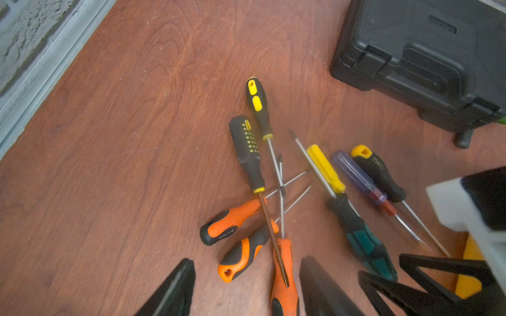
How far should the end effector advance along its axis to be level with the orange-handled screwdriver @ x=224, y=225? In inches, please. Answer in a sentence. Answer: The approach-axis offset between the TCP and the orange-handled screwdriver @ x=224, y=225 is 3.1 in.
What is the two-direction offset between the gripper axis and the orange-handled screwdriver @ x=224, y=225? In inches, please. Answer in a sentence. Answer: To line the gripper up with the orange-handled screwdriver @ x=224, y=225 in its own frame, it should move 1.1 in to the left and 2.2 in down.
